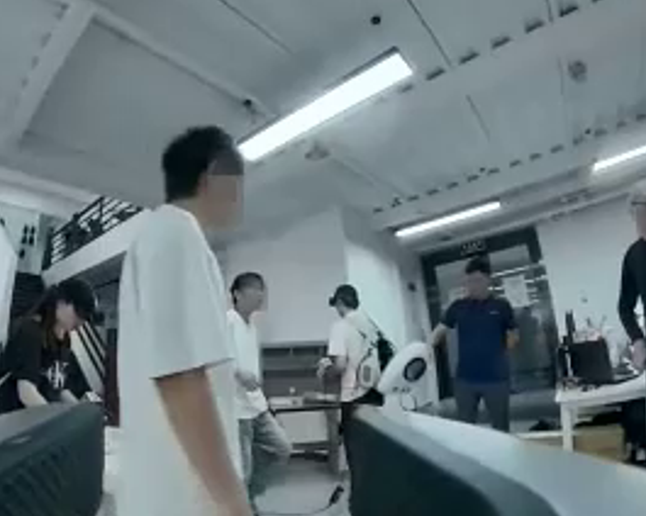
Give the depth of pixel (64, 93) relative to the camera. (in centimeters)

203cm.

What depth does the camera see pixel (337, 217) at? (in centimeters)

434cm.

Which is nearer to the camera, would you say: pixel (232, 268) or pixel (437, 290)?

Pixel (232, 268).

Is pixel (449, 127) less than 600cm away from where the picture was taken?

Yep.

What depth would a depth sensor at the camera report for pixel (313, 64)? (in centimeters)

228cm.

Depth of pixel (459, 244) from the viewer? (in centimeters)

575cm.

